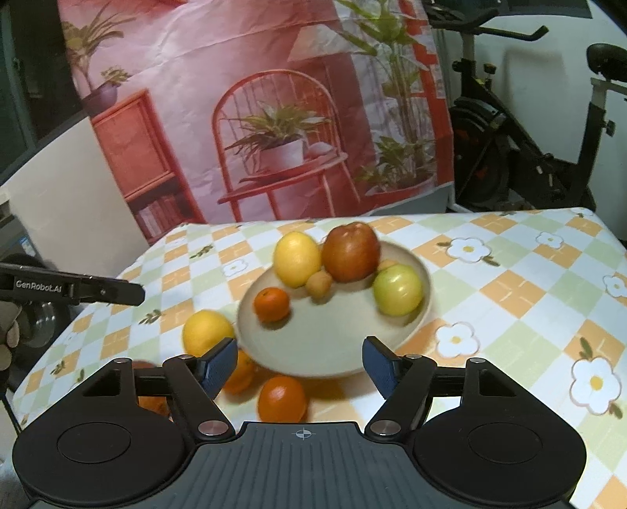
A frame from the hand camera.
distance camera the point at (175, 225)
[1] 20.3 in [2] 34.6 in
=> 2
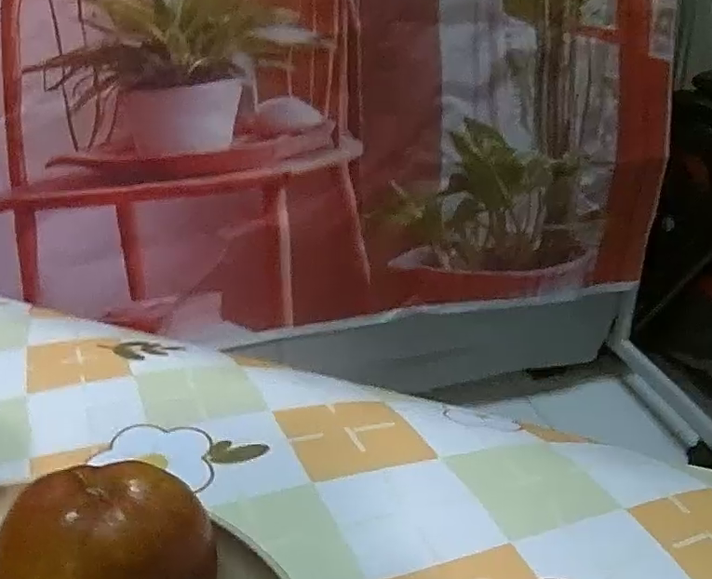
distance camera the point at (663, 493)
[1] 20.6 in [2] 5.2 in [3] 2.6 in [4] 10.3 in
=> 4
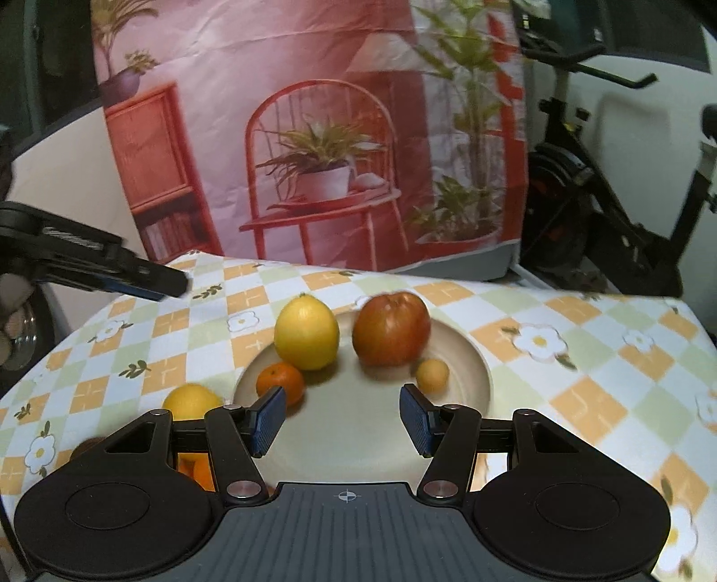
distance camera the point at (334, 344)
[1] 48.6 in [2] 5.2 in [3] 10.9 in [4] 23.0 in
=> 3
